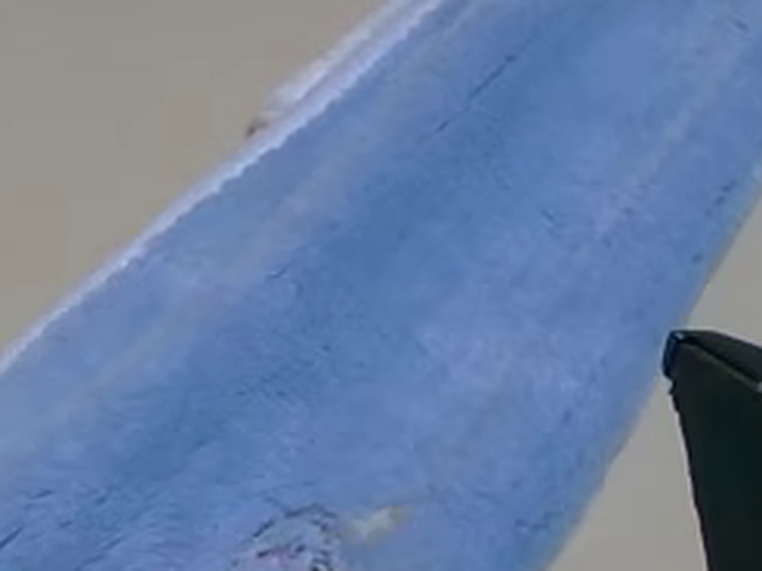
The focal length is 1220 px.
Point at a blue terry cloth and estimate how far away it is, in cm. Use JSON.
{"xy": [288, 458], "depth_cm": 18.9}
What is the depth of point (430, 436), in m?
0.19
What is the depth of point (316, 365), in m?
0.20
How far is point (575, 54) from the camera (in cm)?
25.8
